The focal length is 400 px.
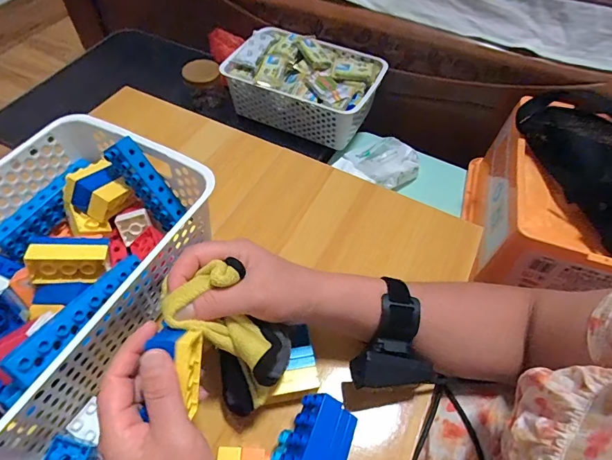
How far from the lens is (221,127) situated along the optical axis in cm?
60.2

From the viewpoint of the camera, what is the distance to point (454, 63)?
858 mm

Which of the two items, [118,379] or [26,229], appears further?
[26,229]

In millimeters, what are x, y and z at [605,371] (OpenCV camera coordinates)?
(210, 100, 283)

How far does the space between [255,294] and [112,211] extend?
0.22 m

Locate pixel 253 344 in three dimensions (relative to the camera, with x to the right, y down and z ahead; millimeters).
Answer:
(-40, 88, 311)

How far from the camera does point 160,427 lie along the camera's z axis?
25.6 centimetres

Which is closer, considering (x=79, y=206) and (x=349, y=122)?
(x=79, y=206)

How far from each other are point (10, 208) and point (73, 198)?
0.204ft

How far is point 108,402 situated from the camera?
26.6 centimetres

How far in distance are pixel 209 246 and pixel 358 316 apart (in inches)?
5.67

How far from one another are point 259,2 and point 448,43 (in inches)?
17.63

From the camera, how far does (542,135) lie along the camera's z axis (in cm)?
65.4

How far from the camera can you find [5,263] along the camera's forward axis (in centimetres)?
40.8

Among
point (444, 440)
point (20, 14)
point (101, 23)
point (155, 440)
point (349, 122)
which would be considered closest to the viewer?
point (155, 440)

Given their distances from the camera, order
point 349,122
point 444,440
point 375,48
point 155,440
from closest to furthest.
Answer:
point 155,440, point 444,440, point 349,122, point 375,48

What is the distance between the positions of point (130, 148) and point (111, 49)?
2.422ft

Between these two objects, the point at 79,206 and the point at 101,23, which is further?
the point at 101,23

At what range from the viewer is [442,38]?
33.35 inches

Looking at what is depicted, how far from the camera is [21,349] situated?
0.961ft

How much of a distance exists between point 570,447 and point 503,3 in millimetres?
835

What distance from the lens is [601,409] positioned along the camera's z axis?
26.6cm

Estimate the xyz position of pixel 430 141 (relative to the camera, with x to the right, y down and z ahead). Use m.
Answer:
(0.340, -0.240, 1.094)
